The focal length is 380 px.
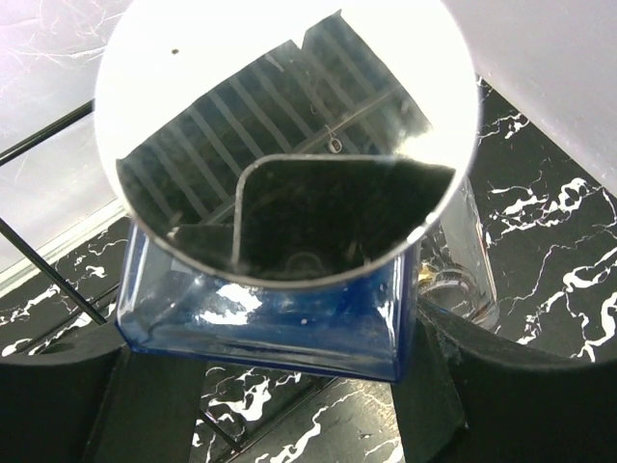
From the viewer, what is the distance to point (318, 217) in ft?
0.22

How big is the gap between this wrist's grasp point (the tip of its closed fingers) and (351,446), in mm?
249

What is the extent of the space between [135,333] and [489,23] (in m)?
0.48

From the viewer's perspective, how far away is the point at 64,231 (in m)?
0.44

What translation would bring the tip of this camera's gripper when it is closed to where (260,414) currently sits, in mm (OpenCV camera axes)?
(-35, 144, 190)

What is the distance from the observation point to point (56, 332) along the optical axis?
1.219 ft

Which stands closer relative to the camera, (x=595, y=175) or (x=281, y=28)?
(x=281, y=28)

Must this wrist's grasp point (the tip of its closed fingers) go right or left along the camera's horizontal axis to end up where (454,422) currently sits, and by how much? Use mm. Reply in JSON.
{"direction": "right", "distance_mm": 32}

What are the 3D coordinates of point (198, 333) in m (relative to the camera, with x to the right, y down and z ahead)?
(-0.022, 0.021, 0.081)

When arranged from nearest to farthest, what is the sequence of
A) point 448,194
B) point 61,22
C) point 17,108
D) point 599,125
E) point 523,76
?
point 448,194
point 61,22
point 17,108
point 599,125
point 523,76

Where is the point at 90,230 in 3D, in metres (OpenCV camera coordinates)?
(-0.230, -0.005, 0.408)

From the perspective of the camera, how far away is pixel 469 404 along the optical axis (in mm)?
68

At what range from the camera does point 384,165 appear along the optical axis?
0.07 m

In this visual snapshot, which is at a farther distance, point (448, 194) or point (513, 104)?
point (513, 104)

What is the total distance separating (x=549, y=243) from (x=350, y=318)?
1.243 ft

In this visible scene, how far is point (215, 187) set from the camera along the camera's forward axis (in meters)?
0.07

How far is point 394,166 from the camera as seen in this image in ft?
0.22

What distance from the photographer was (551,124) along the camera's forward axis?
0.41 meters

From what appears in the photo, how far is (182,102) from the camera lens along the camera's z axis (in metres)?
0.07

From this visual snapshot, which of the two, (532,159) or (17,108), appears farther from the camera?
(532,159)

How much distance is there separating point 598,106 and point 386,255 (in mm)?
421

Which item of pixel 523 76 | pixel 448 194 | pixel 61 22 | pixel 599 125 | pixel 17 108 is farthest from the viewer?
pixel 523 76

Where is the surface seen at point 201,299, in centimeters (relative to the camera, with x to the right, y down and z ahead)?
(-2.1, 1.4, 8.1)

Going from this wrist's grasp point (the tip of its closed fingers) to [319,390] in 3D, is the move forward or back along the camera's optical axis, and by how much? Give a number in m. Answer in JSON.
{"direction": "forward", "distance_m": 0.194}

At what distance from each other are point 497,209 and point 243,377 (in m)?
0.30

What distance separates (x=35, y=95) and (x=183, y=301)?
1.052 feet

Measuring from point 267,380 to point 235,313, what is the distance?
29.3 centimetres
